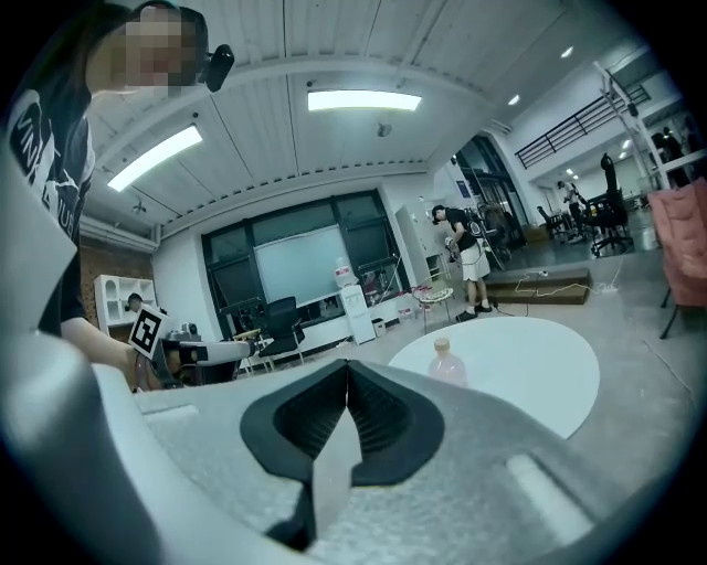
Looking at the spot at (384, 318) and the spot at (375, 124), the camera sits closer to the spot at (375, 124).
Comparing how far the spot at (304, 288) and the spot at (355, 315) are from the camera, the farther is the spot at (304, 288).
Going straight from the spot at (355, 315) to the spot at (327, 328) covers 0.59 m.
